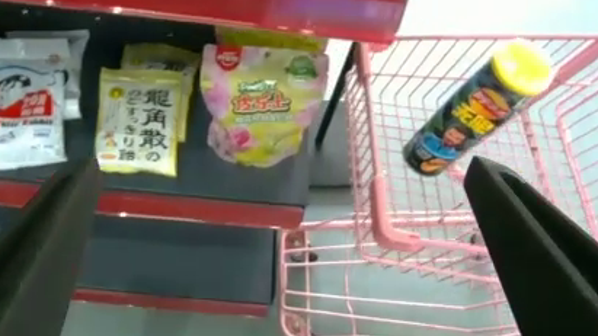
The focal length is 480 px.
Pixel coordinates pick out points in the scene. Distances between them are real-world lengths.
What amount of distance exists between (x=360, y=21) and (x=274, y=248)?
2.568ft

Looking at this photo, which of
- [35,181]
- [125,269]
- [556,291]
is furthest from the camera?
[125,269]

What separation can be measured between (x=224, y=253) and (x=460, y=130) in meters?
0.634

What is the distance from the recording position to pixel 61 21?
779 mm

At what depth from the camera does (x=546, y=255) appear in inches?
3.62

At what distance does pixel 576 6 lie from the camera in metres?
2.152

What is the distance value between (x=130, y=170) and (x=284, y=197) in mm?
240

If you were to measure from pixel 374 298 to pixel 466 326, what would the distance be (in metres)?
0.243

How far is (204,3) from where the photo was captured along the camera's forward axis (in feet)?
1.218

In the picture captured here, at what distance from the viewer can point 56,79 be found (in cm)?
71.2

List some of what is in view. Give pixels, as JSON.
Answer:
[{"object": "cart", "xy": [419, 240]}]

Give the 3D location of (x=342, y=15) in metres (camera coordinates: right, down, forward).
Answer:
(0.033, -0.120, 0.388)

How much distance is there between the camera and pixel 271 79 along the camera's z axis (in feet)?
2.125

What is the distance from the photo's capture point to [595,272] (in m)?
0.090

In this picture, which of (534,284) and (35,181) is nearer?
(534,284)

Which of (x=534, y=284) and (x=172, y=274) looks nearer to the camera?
(x=534, y=284)

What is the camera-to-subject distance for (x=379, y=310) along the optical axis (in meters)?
1.225

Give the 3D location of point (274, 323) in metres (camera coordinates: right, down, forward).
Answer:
(-0.062, 0.383, 1.156)
